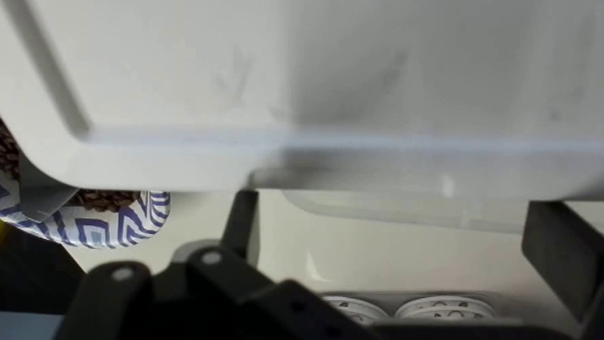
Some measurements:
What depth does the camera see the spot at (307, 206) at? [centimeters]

37 cm

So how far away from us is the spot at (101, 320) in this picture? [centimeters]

9 cm

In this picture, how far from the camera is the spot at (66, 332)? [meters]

0.09 m

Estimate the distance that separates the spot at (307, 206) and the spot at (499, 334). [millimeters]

276 mm

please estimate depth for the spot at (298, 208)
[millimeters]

372 mm

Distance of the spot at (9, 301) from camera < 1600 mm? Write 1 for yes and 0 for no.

0

